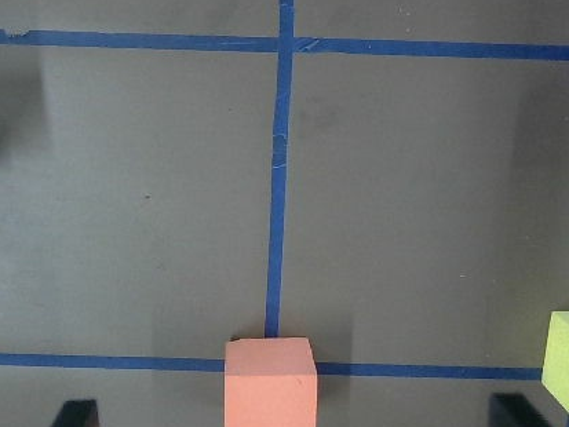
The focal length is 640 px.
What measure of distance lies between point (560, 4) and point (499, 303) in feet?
0.701

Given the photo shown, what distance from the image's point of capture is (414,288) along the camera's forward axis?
0.479 meters

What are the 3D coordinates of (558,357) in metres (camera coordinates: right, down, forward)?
(0.195, 0.102, 0.477)

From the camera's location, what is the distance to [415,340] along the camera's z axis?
49.0cm

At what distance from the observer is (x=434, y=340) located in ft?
1.610

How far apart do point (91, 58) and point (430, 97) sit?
0.232 meters

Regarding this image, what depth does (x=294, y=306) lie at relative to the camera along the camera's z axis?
47.7 centimetres

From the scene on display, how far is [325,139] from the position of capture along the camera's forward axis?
44.6 centimetres

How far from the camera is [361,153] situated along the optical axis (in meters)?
0.450

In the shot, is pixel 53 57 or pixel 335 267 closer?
pixel 53 57

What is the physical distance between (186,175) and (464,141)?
195 millimetres

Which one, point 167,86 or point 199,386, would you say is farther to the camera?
point 199,386

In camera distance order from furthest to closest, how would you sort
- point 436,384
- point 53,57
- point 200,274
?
point 436,384, point 200,274, point 53,57

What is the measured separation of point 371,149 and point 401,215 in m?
0.053

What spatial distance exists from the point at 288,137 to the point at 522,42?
6.68 inches

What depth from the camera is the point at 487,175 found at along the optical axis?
1.509ft

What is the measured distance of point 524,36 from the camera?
43.7 centimetres

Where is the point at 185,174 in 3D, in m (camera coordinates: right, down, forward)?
(-0.070, -0.028, 0.446)

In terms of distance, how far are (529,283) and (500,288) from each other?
0.070ft

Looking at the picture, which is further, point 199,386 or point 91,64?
point 199,386

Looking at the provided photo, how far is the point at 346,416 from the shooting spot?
1.646 feet

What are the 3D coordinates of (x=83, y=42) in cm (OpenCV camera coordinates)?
(-13.5, -11.5, 41.8)

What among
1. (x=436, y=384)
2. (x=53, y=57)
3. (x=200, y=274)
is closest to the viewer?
(x=53, y=57)
